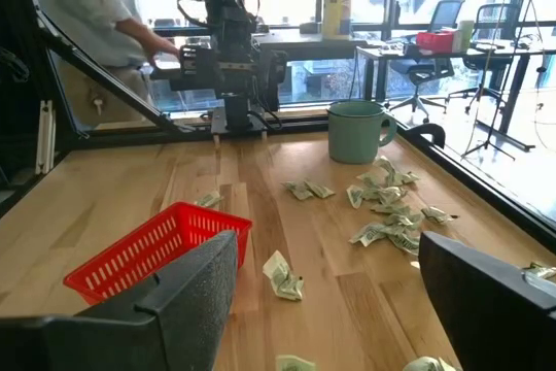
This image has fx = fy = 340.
Operator: If this photo were printed across a two-page spread, which page would the basket near column 186, row 223 be on, left or right?
(A) left
(B) right
Robot: (A)
Operator: Which border of the image, right or left, is farther from the basket near column 186, row 223?
(A) left
(B) right
Robot: (B)
